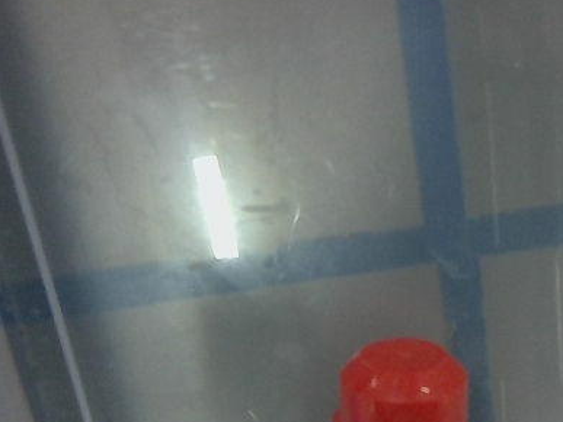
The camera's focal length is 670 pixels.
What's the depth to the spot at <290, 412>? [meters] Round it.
0.16m.
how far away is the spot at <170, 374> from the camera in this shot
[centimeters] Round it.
16cm.
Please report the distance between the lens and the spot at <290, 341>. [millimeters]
161mm.
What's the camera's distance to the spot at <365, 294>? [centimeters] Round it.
16cm.
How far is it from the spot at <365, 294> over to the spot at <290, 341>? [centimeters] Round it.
2cm.
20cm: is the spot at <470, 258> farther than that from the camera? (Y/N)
N.
